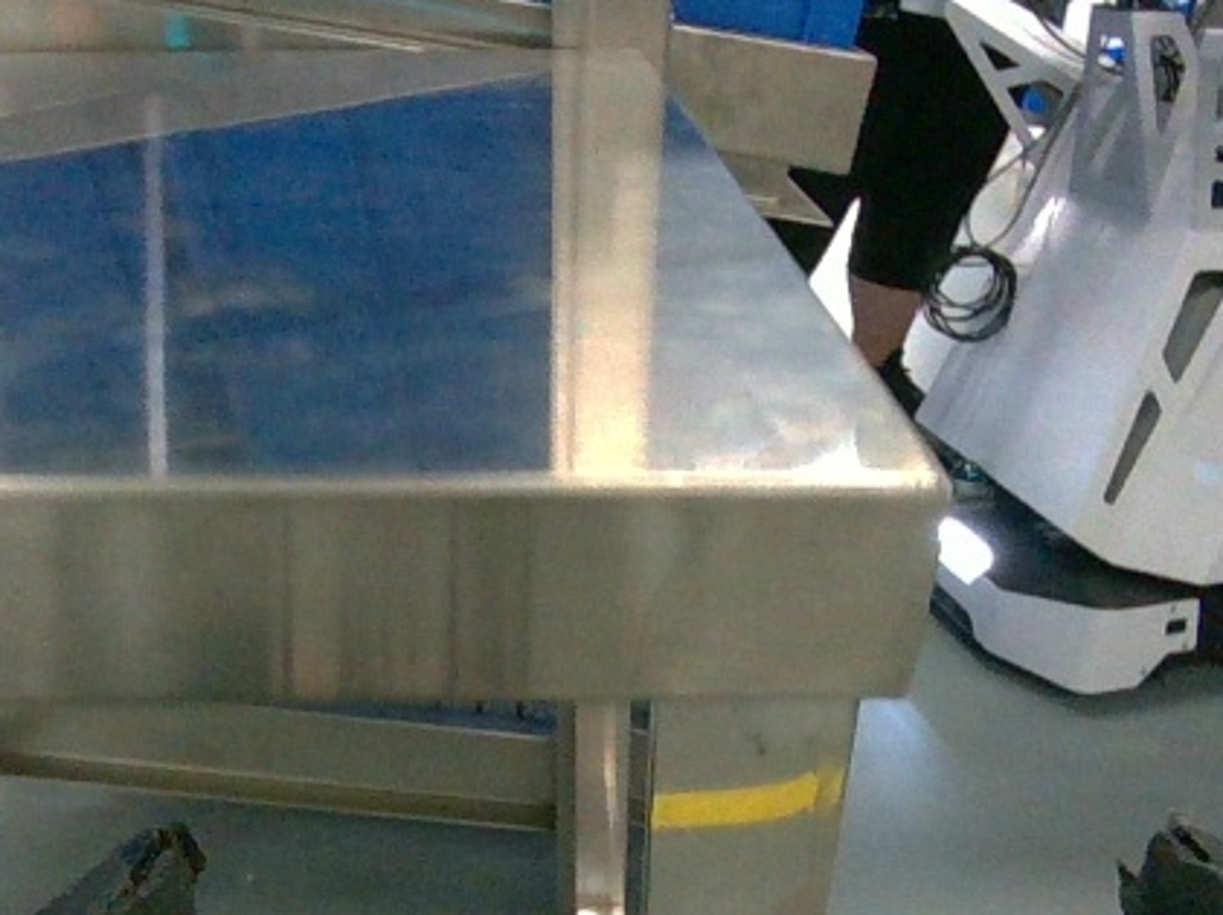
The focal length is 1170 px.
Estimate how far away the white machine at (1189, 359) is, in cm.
137.0
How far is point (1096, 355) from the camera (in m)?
1.42
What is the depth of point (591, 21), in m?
0.65
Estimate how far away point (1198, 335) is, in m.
1.36
